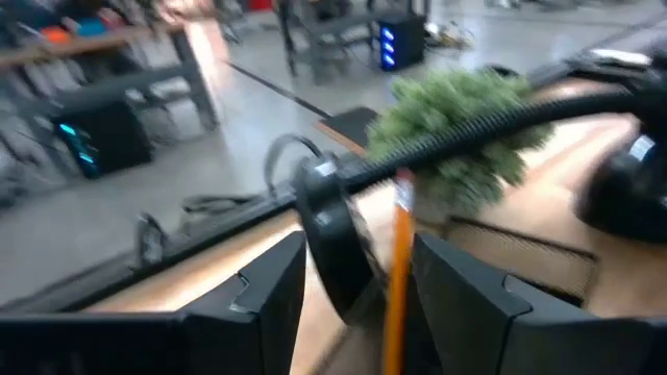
Prompt: If an ultrasonic sensor beside the lens pinged both, which echo would return last: the green fuzzy plant at (456, 94) or the orange pencil at (397, 301)?
[A] the green fuzzy plant [B] the orange pencil
Response: [A]

Prompt: If the image is revealed gradually from the bottom up, which of the orange pencil at (397, 301) or the green fuzzy plant at (456, 94) appears last?
[A] the orange pencil [B] the green fuzzy plant
Response: [B]

Prompt: Turn the image a quarter turn counterclockwise. Which of the orange pencil at (397, 301) or the green fuzzy plant at (456, 94) would then be further right?
[A] the orange pencil [B] the green fuzzy plant
Response: [A]

